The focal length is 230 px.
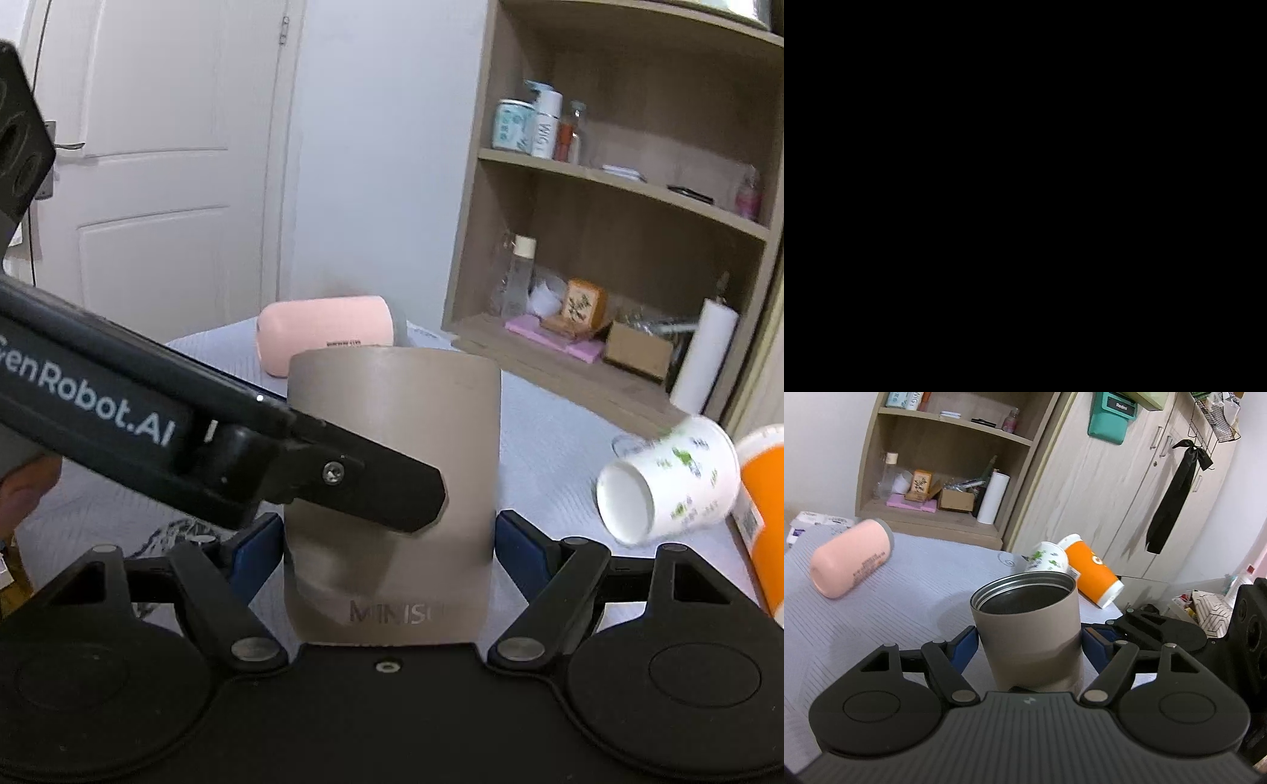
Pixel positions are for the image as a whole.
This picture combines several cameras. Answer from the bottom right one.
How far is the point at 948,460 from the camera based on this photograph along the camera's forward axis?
0.755 m

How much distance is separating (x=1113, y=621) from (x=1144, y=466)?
0.727 metres

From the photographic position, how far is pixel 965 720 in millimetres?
49

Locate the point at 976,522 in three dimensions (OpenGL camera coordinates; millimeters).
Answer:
(-175, 190, -733)

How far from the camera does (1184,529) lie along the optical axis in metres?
0.978

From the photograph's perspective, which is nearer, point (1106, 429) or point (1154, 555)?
point (1106, 429)

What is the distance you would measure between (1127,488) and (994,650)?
2.515 feet

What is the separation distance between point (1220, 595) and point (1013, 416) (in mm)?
1097

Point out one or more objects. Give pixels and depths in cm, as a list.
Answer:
- pink tumbler [850,561]: 18.1 cm
- orange paper cup [1092,573]: 38.5 cm
- taupe metal cup [1030,630]: 11.8 cm
- grey-blue tablecloth [904,585]: 25.3 cm

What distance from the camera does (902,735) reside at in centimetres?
3.9

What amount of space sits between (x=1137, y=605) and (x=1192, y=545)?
52.6 cm

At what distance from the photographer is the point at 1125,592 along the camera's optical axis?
1100mm

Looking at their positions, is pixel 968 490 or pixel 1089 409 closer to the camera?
pixel 1089 409

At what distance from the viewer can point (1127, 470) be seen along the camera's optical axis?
0.648 metres

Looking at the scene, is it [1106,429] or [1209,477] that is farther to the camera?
[1209,477]

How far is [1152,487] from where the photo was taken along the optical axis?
2.376ft

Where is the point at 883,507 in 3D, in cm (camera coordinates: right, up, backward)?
(-46.4, 22.7, -58.4)

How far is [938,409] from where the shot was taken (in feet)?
2.021
